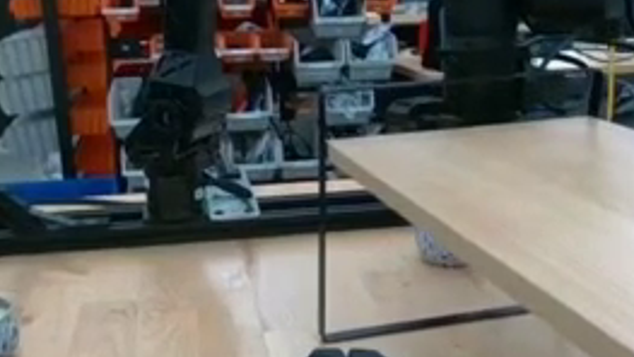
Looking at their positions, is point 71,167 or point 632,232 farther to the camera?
point 71,167

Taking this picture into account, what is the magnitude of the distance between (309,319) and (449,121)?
193 mm

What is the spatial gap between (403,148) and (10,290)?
386 millimetres

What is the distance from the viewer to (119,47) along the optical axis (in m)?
2.565

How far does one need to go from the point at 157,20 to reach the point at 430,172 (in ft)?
7.043

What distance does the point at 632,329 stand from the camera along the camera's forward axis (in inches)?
9.88

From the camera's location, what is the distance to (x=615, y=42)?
25.32 inches

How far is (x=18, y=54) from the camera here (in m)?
2.886

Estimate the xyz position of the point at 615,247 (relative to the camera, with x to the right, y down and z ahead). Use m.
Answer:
(0.120, 0.028, 0.322)

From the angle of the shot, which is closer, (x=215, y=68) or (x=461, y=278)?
(x=461, y=278)

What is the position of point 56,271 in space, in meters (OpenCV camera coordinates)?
(-0.244, 0.087, 0.711)

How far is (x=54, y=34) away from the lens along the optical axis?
2730 mm

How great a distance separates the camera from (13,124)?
302.2 cm

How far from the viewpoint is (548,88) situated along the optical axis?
2.143 ft

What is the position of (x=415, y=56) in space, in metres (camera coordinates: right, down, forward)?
(0.326, -0.404, 2.708)

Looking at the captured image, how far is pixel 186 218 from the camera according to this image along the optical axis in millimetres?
780

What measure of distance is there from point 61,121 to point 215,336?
246.1 cm

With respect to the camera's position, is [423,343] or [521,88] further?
[521,88]

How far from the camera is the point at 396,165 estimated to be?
17.87 inches

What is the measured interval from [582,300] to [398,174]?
17.7 centimetres

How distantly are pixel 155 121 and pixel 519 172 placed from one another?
40.5cm

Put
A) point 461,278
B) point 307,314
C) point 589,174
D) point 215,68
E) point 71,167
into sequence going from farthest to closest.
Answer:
point 71,167
point 215,68
point 461,278
point 307,314
point 589,174

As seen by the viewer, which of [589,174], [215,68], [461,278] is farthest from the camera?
[215,68]
